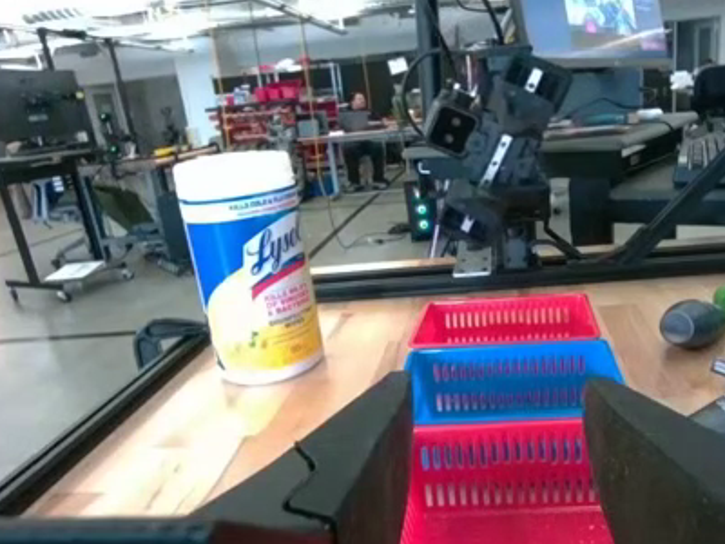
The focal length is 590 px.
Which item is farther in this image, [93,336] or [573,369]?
[93,336]

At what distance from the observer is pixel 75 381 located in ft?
8.33

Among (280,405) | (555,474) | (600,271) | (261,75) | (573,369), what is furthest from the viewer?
(261,75)

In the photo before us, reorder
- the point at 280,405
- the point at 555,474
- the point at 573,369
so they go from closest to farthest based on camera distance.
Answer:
the point at 555,474, the point at 573,369, the point at 280,405

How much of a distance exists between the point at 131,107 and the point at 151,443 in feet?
14.88

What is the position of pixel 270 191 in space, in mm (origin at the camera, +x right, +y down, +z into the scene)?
(-71, -64, 487)

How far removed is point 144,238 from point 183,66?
133.2 cm

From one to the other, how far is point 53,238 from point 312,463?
16.201ft

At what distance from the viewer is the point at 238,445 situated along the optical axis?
0.42 metres

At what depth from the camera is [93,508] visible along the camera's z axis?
38.3cm

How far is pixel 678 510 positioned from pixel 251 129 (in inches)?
176.37

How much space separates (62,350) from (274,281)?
8.937 feet

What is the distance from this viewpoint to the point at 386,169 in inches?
175.57

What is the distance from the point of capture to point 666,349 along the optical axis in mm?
451

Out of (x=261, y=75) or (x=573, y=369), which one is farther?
(x=261, y=75)

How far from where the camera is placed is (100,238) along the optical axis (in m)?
3.88

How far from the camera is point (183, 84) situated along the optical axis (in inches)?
176.20

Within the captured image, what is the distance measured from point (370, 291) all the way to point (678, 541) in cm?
60.6

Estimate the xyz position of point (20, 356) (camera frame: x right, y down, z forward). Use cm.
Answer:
(-154.7, 39.1, 289.8)

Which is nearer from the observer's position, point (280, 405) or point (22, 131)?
point (280, 405)

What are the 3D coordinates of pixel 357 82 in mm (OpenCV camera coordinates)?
(-19, -1363, 4333)

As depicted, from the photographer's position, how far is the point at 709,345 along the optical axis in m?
0.45

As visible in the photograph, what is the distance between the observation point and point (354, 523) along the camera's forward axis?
6.5 centimetres
